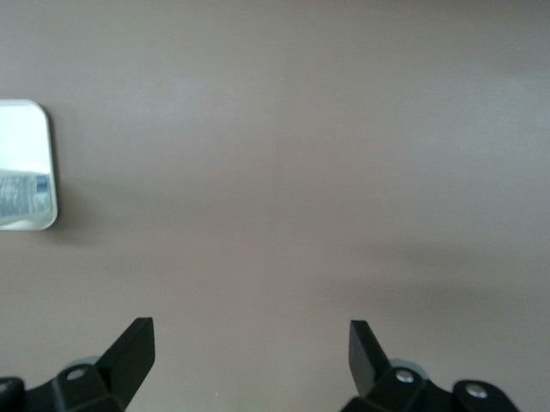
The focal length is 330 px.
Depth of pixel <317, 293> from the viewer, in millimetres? 589mm
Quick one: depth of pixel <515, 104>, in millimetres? 518mm
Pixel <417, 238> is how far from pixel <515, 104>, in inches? 10.2in
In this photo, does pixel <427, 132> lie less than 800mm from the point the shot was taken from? Yes
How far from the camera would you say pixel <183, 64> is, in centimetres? 53.7cm
